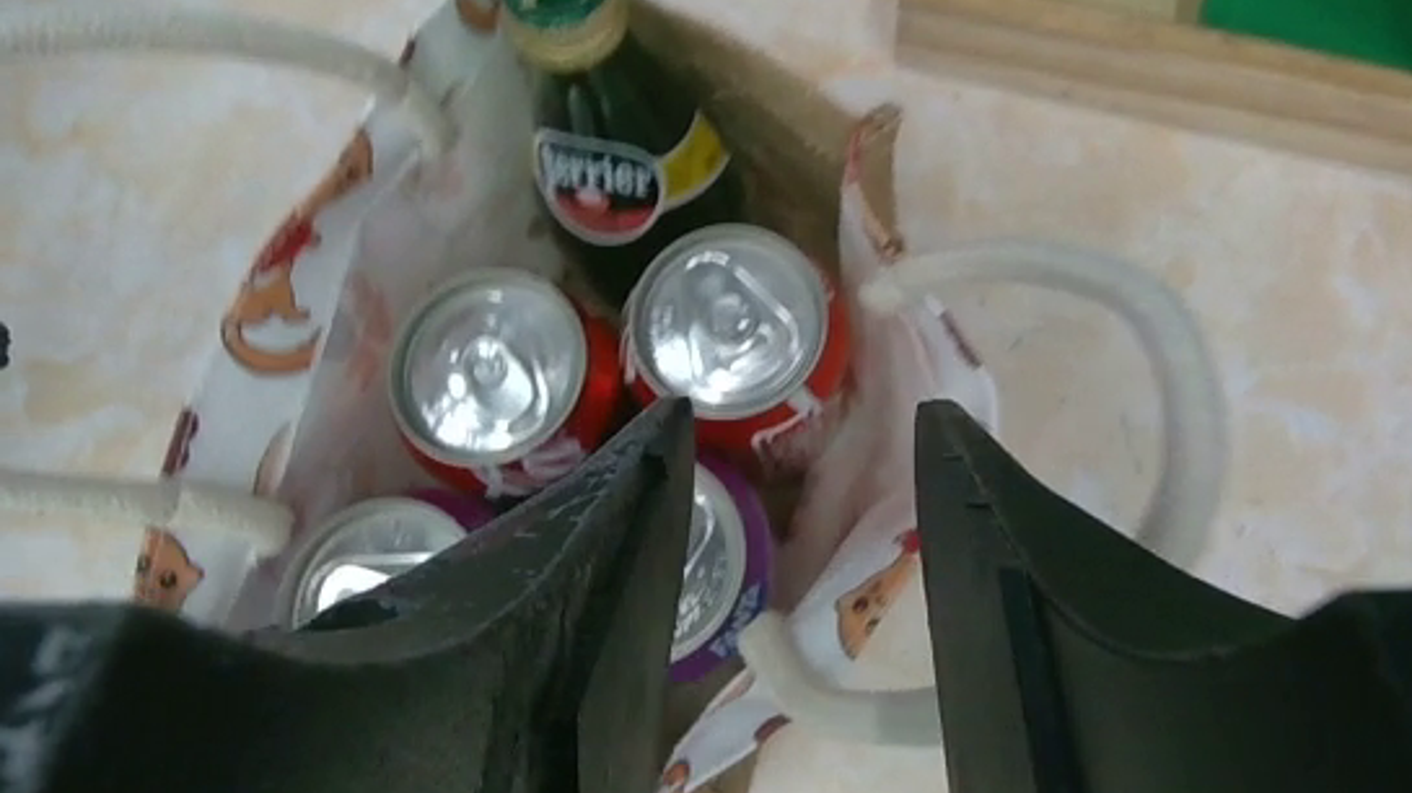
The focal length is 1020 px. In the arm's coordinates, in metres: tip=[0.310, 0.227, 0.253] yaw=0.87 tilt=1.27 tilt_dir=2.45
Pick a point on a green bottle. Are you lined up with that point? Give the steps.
Green bottle: at (602, 164)
Where the gripper would land, going straight down: (824, 581)
Error right in the picture ~ -0.059 m
Error up in the picture ~ 0.096 m
Picture right, in the arm's axes = (cos(yaw), sin(yaw)) = (cos(0.87), sin(0.87)) = (0.645, 0.764)
Picture up, in the arm's axes = (-sin(yaw), cos(yaw)) = (-0.764, 0.645)
Move = error right * picture right + error up * picture up = -0.059 * (0.645, 0.764) + 0.096 * (-0.764, 0.645) = (-0.111, 0.017) m
New position = tip + move = (0.310, 0.227) + (-0.111, 0.017) = (0.199, 0.244) m
Distance to move = sqrt((-0.111)**2 + 0.017**2) = 0.112 m
Lined up (within 0.02 m)? 0.112 >= 0.02, so no
